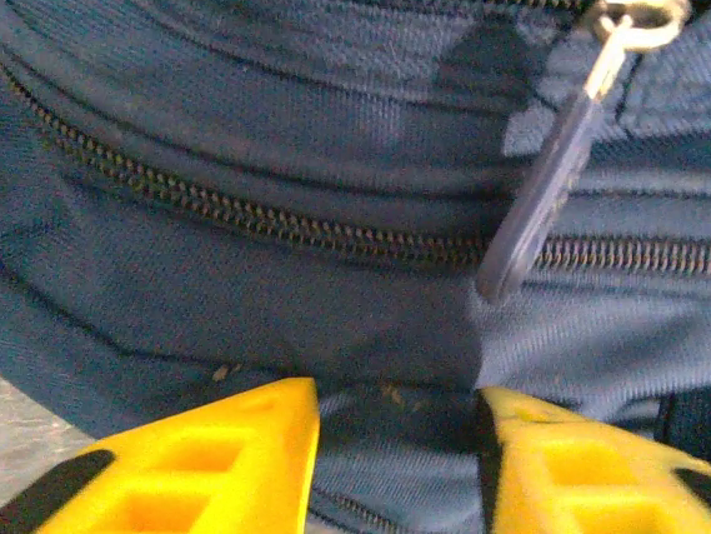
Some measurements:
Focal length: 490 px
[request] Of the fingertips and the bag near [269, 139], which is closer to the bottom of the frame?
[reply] the fingertips
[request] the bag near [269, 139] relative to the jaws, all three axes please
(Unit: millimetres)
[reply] left by 24 mm, then up by 48 mm, then forward by 22 mm
